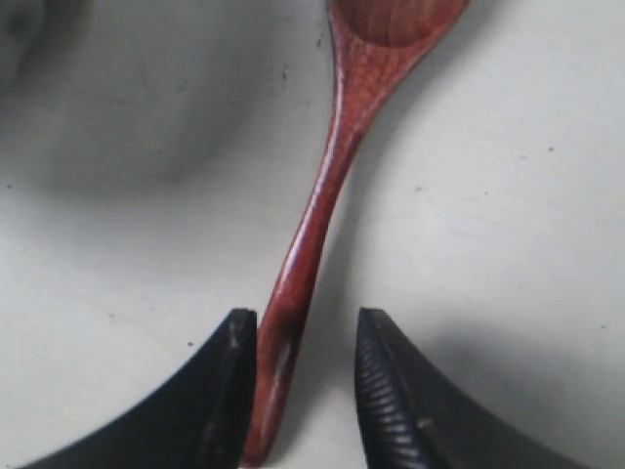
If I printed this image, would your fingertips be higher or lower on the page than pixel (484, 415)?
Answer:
higher
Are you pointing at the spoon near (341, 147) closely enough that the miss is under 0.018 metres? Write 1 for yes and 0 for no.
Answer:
0
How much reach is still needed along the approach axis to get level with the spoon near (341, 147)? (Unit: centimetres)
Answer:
2.5
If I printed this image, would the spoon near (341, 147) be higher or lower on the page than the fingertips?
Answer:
higher
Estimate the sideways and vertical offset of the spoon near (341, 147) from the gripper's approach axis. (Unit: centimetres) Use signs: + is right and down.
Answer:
[0.9, -4.4]
